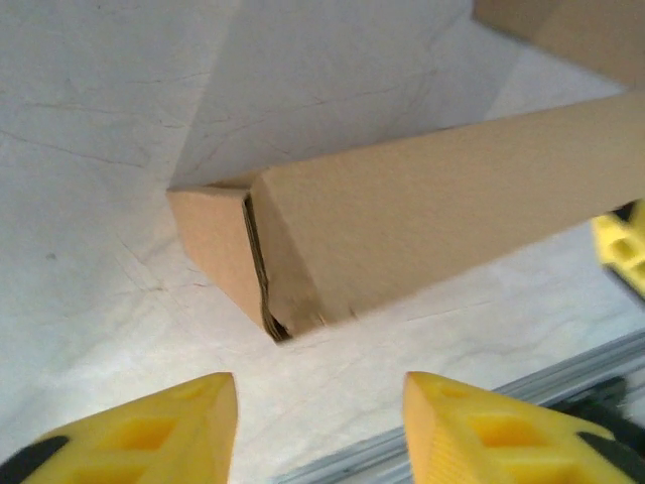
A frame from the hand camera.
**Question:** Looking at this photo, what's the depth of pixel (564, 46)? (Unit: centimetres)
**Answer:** 33.9 cm

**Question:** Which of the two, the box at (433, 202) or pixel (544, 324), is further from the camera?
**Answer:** Pixel (544, 324)

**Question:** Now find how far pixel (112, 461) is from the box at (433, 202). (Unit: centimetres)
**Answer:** 8.7 cm

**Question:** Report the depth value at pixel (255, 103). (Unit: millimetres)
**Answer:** 229 mm

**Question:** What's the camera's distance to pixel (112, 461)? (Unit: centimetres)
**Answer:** 5.8 cm

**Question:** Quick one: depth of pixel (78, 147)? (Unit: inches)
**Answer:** 7.6 in

